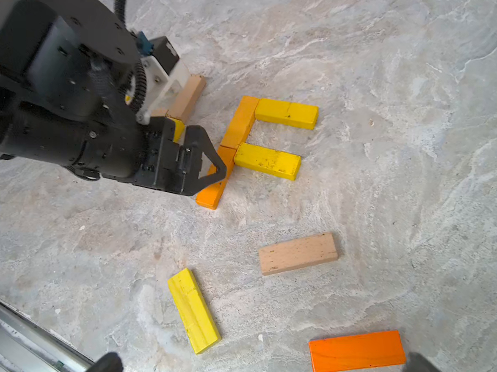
Longest side of the bright-orange bar at (364, 350) — how long?
1) 90 mm
2) 431 mm
3) 197 mm
4) 945 mm

1

Say which is more distant from the camera: the yellow bar at (294, 114) or the bright-orange bar at (364, 350).
1) the yellow bar
2) the bright-orange bar

1

I'd like the distance from the camera to the yellow block at (200, 329).
1) 321 mm
2) 751 mm
3) 1150 mm
4) 491 mm

1

Give me the direct distance from the yellow block at (200, 329) to the yellow bar at (294, 114).
1) 599 mm
2) 290 mm
3) 140 mm
4) 68 mm

2

